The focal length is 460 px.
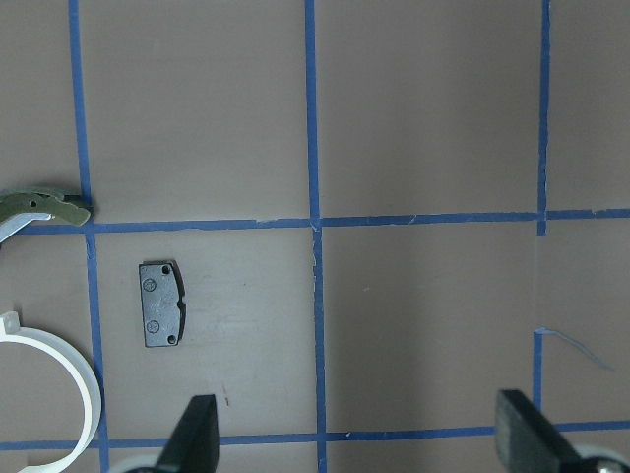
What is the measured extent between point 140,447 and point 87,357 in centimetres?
11.7

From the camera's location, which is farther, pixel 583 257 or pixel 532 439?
pixel 583 257

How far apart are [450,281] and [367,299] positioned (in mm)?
92

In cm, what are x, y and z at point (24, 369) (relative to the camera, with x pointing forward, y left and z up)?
(49.5, 31.9, -14.2)

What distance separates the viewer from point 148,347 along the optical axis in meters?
0.487

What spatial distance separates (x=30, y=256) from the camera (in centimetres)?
48.4

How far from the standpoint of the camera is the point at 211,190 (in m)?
0.481

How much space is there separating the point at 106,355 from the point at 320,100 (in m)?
0.357

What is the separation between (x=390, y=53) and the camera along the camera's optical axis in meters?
0.471

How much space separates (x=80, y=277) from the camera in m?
0.487

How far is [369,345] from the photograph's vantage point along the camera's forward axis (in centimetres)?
50.0

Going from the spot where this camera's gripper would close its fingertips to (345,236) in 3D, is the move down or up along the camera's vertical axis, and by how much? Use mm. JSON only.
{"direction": "up", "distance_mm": 59}

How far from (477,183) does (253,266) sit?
255mm

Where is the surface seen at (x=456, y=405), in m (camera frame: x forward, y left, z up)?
(0.508, -0.154, -0.186)

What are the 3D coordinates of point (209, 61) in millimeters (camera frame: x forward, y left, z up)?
(469, 111, 181)

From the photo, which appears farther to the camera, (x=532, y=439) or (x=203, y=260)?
(x=203, y=260)

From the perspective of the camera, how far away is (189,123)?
1.556ft

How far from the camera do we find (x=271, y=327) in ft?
1.627

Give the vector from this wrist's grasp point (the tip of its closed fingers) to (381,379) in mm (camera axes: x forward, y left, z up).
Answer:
(343, -58, -99)

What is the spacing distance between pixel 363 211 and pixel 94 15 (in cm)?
34.1

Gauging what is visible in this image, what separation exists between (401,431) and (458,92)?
1.223ft

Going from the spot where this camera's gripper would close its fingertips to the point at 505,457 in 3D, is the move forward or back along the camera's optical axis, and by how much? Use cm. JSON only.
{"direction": "back", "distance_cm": 2.2}

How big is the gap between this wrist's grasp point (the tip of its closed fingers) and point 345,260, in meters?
0.333

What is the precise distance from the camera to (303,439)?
50.8 cm

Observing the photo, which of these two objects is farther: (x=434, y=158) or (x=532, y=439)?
(x=434, y=158)
